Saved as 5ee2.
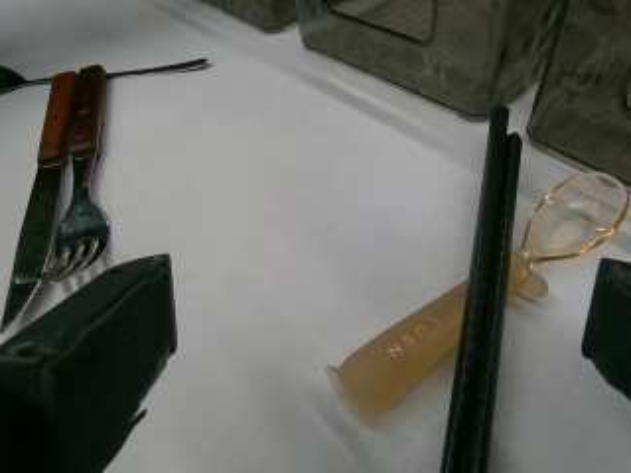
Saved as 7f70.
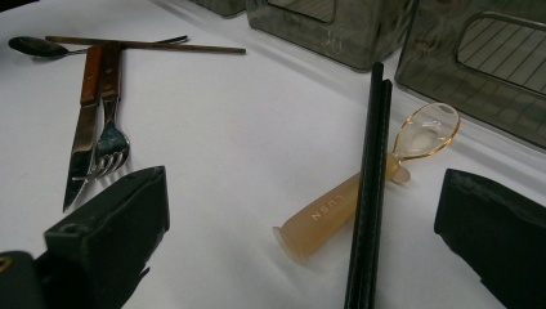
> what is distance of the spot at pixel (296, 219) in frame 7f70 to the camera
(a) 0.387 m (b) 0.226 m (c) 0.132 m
(c) 0.132 m
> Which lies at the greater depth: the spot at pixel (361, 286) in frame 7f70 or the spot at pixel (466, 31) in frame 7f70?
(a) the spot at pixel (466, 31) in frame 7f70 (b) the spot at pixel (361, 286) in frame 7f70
(a) the spot at pixel (466, 31) in frame 7f70
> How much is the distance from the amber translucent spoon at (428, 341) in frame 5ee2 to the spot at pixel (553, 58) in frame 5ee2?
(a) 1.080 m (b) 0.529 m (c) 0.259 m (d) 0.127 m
(d) 0.127 m
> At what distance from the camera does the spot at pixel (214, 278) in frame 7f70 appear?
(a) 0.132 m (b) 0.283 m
(a) 0.132 m
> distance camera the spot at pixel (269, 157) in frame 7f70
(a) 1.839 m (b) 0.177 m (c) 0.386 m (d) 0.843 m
(b) 0.177 m
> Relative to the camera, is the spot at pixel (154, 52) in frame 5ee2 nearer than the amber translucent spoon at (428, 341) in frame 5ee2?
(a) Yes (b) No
(b) No
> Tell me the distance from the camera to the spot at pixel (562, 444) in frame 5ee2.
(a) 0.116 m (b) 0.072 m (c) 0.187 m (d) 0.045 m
(a) 0.116 m
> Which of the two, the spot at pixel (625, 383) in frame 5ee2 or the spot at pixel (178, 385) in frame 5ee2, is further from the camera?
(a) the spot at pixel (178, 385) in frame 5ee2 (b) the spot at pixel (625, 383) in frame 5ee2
(a) the spot at pixel (178, 385) in frame 5ee2
